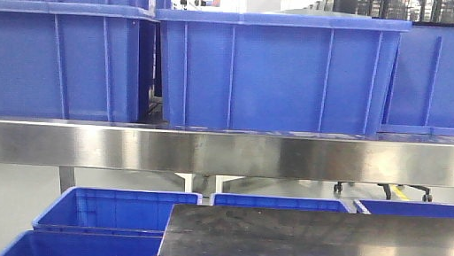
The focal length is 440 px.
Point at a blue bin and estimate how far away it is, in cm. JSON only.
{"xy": [249, 71], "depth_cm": 64.3}
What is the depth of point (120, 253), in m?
1.139
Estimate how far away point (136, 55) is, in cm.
65.3
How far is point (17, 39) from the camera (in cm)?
60.5
